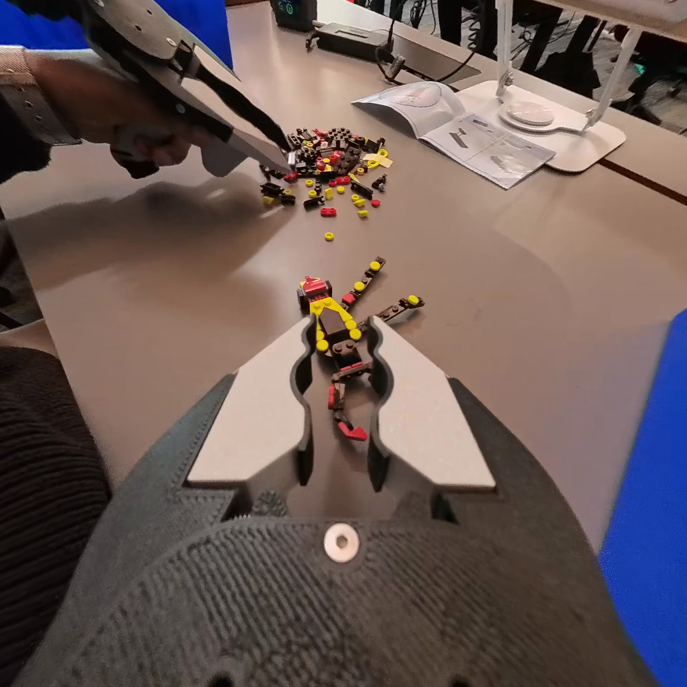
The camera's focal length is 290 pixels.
Can you tell how far the spot at (482, 210) is from the camera?
=> 0.305 meters
Report the depth value at the spot at (379, 343).
=> 0.112 meters
Can you tell how much farther the camera is from the table at (483, 282) than from the lego model at (337, 334)?
=> 0.061 meters
Is the spot at (307, 511) nearer to the point the photo was taken from than the spot at (132, 178)?
=> Yes
